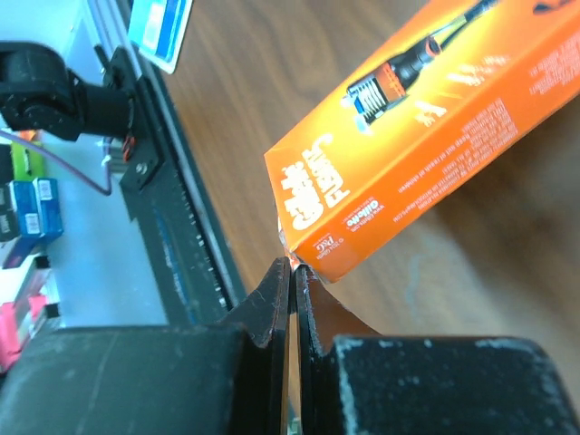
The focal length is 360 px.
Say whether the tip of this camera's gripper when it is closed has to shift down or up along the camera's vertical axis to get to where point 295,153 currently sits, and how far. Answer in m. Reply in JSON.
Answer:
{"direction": "up", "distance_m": 0.051}

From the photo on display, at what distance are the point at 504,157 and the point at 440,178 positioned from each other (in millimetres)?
108

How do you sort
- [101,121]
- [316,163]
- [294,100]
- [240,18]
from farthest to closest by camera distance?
[101,121] > [240,18] > [294,100] > [316,163]

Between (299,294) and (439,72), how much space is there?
9.4cm

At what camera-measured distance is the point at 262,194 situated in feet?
1.07

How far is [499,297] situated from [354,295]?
97 mm

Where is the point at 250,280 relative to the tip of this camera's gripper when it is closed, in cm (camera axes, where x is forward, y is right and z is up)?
(19.2, -4.3, -3.7)

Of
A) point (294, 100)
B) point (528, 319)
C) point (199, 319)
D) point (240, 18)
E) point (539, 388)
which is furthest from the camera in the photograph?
point (199, 319)

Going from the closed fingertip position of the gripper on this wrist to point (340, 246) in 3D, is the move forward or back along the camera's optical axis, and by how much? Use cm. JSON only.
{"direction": "back", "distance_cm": 2.6}

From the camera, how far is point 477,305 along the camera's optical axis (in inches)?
8.23

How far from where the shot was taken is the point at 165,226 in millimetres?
433

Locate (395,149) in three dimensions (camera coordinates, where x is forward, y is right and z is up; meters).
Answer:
(0.117, 0.032, 0.024)

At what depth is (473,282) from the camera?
0.21m

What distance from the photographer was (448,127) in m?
0.11

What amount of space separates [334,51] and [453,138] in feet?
0.62

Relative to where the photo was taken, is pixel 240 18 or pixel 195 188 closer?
pixel 240 18

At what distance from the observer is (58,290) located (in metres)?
0.71

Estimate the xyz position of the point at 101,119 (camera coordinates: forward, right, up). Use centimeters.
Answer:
(42.6, -23.7, 12.6)

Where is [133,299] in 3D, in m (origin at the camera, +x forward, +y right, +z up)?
(0.494, -0.228, -0.106)

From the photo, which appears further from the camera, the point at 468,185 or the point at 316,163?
the point at 468,185

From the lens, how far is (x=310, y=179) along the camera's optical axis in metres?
0.14

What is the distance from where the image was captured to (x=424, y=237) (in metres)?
0.23

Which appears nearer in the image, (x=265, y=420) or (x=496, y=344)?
(x=496, y=344)

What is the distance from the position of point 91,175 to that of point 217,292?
14.25 inches

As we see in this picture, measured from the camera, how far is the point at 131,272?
0.49 metres

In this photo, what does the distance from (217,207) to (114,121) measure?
194 mm

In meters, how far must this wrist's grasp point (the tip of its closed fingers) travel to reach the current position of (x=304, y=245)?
0.03
